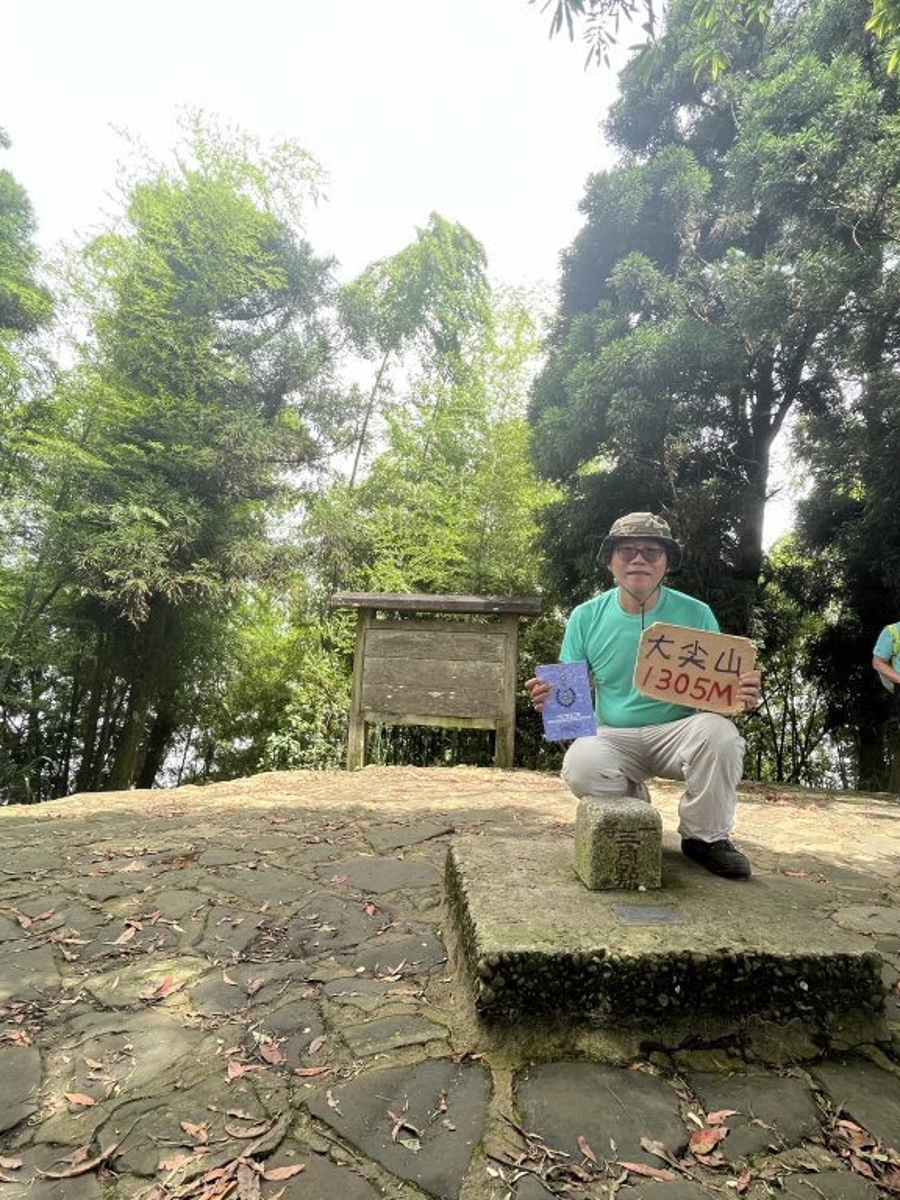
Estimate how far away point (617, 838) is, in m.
2.084
